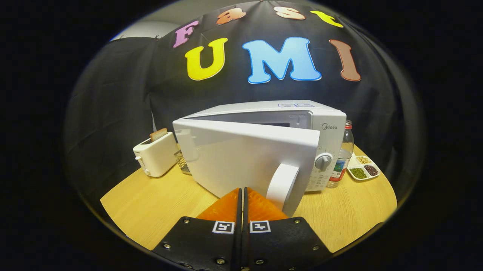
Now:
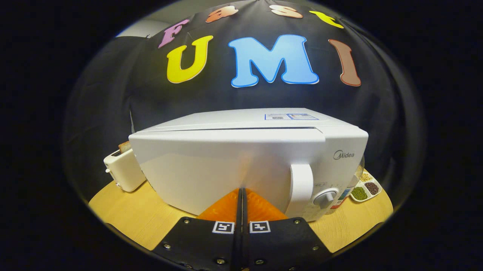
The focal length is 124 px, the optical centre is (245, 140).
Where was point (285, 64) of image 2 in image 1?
[292, 63]
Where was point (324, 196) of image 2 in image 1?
[321, 158]
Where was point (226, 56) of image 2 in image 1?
[241, 56]
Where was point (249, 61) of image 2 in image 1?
[262, 61]
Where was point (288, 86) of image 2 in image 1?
[296, 82]
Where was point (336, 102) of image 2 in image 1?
[337, 96]
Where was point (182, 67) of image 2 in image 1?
[202, 66]
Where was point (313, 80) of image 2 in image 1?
[316, 77]
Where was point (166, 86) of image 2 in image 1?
[186, 83]
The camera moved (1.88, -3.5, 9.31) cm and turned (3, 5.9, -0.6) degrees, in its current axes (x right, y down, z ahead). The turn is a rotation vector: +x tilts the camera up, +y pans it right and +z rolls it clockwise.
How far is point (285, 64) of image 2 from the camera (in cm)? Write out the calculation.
Same point in image 1: (292, 63)
Lens distortion: too large to triangulate
Estimated depth ≈ 35.9 cm
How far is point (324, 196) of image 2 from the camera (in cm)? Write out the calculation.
Same point in image 1: (321, 158)
Lens distortion: too large to triangulate
Estimated depth ≈ 12.9 cm
